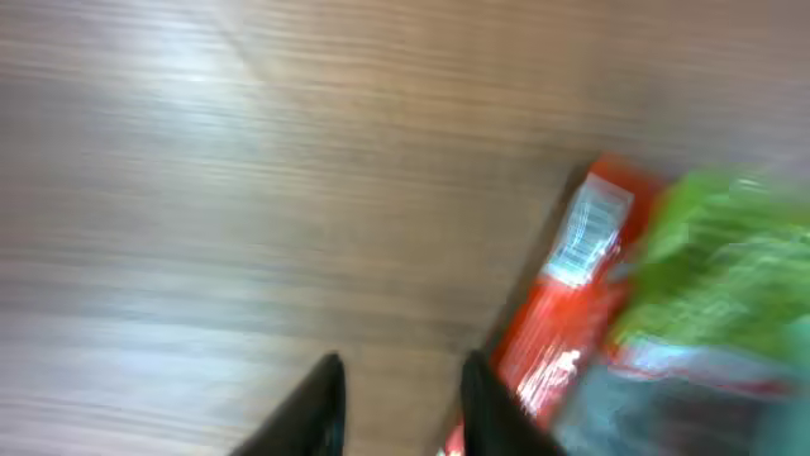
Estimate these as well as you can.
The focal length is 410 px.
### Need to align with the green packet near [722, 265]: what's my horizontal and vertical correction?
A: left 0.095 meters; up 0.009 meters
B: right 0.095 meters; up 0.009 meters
B

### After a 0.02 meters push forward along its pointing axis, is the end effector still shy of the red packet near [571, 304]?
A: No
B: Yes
B

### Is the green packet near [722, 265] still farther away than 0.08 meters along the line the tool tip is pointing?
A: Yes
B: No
B

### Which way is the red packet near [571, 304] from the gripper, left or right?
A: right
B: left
A

